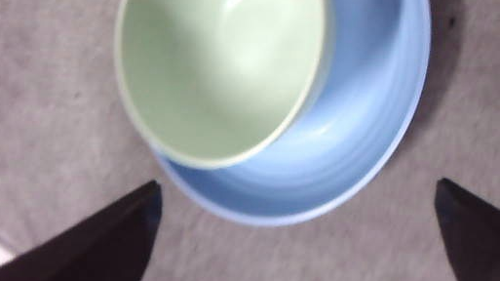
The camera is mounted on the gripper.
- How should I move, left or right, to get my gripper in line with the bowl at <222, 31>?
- left
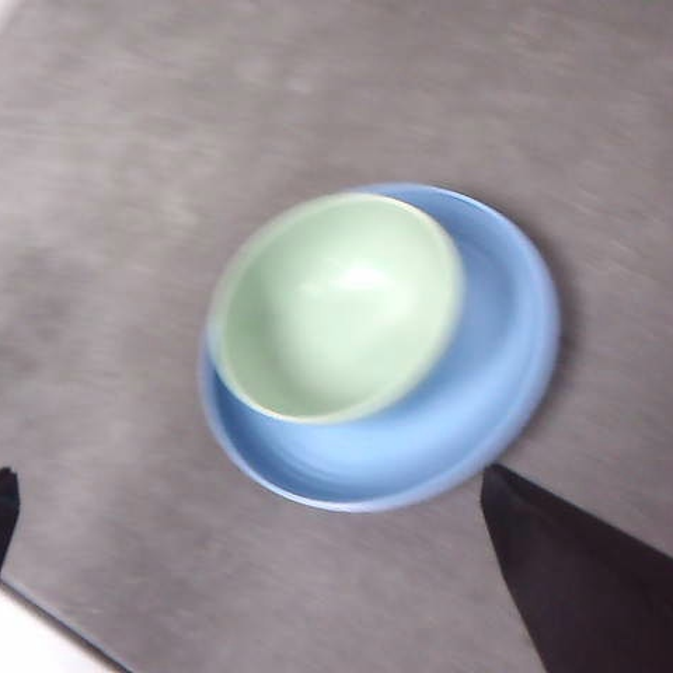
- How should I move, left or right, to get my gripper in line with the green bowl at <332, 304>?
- right
